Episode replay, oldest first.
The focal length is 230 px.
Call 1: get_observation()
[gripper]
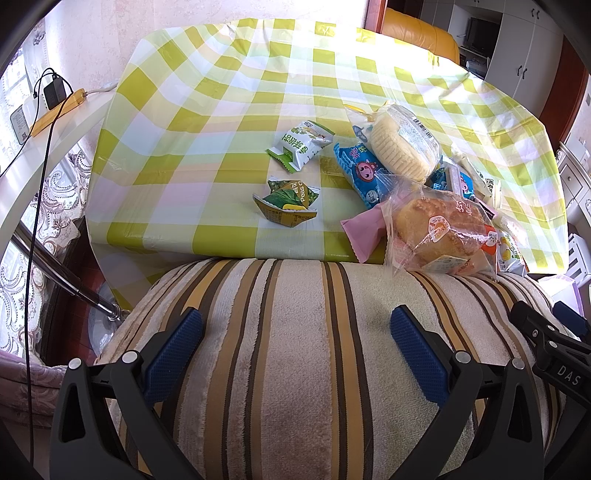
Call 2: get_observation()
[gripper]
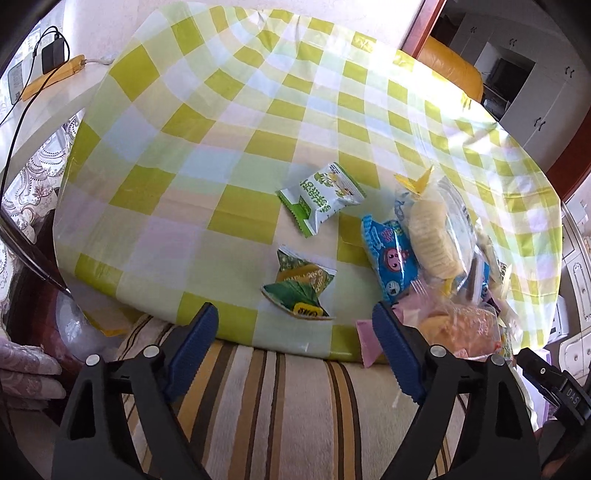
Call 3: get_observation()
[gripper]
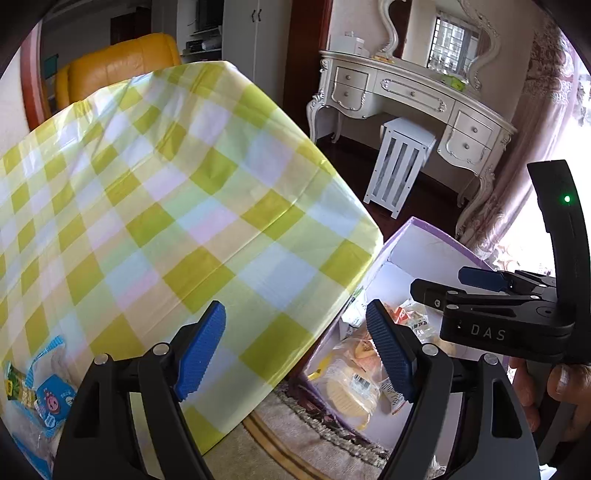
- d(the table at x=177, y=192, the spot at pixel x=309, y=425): 305 mm
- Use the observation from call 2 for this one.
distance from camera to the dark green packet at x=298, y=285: 142 mm
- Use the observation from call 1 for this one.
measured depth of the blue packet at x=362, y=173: 200 mm
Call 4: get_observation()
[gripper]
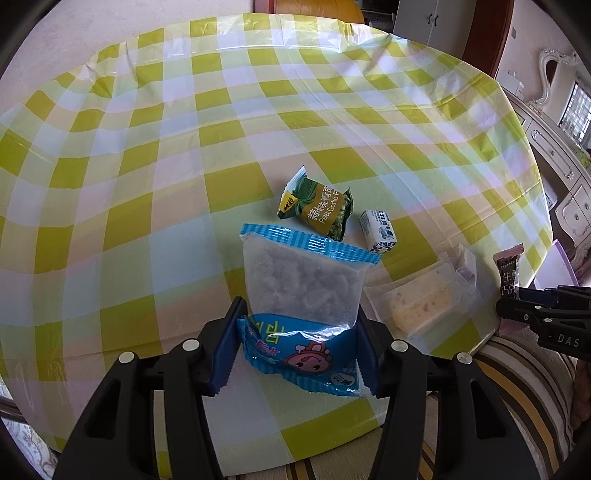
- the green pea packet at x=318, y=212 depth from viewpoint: 163 mm
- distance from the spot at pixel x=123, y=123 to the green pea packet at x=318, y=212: 341 mm
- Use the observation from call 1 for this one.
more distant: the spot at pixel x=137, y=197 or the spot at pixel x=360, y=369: The spot at pixel x=137, y=197
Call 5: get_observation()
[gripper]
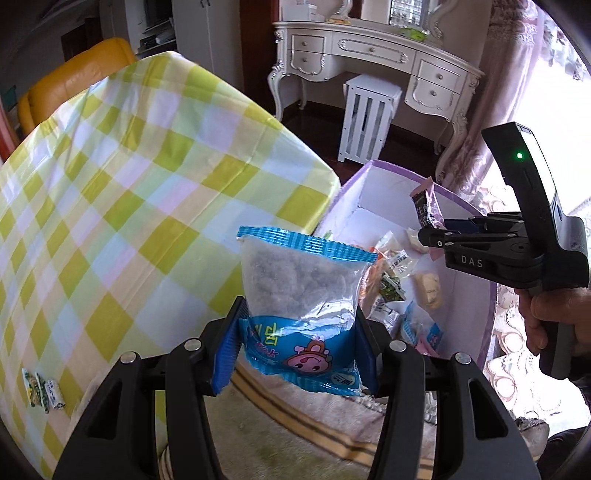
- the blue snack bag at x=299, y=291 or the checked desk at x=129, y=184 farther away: The checked desk
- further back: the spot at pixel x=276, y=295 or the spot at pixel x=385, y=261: The spot at pixel x=385, y=261
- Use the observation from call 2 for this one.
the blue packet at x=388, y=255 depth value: 171 mm
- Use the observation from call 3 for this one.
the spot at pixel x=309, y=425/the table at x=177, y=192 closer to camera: The spot at pixel x=309, y=425
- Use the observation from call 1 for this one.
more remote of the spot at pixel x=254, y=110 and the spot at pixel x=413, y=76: The spot at pixel x=413, y=76
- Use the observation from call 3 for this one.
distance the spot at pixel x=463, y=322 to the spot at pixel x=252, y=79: 2151 mm
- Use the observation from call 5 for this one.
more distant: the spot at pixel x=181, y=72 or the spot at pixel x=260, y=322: The spot at pixel x=181, y=72
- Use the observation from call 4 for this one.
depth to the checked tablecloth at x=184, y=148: 232 mm
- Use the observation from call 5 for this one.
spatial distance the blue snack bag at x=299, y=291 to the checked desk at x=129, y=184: 315 mm
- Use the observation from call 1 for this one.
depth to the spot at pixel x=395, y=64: 436 mm
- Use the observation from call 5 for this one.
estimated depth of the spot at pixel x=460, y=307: 284 mm
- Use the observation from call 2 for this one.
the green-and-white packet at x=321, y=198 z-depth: 192 mm
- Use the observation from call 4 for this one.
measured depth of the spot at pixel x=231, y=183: 201 mm
